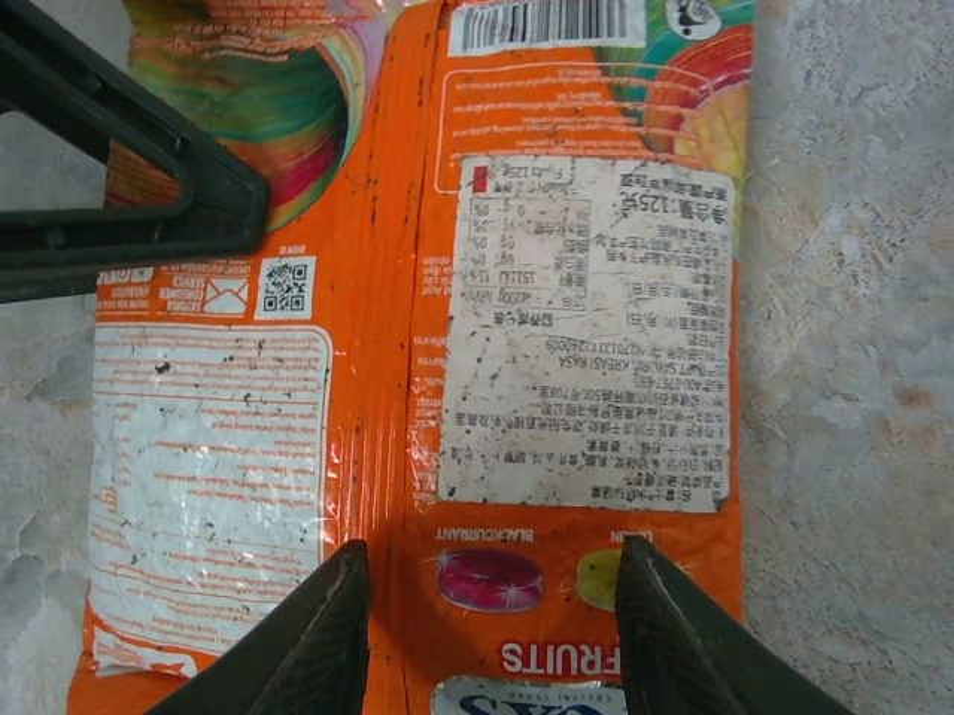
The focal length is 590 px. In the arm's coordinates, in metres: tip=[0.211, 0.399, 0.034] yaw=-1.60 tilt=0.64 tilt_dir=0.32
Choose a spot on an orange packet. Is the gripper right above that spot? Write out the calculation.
Orange packet: pixel (567, 343)
Spot straight below the gripper: (496, 570)
Error right in the picture ≈ 0.013 m
Error up in the picture ≈ 0.037 m
Picture right, in the arm's axes = (cos(yaw), sin(yaw)) = (cos(-1.60), sin(-1.60)) = (-0.029, -1.000)
Picture up, in the arm's axes = (-sin(yaw), cos(yaw)) = (1.000, -0.029)
Move = error right * picture right + error up * picture up = 0.013 * (-0.029, -1.000) + 0.037 * (1.000, -0.029) = (0.037, -0.014) m
New position = tip + move = (0.211, 0.399) + (0.037, -0.014) = (0.248, 0.385) m
Distance to move = sqrt(0.037^2 + (-0.014)^2) = 0.040 m
Lined up (within 0.02 m)? 0.040 >= 0.02, so no
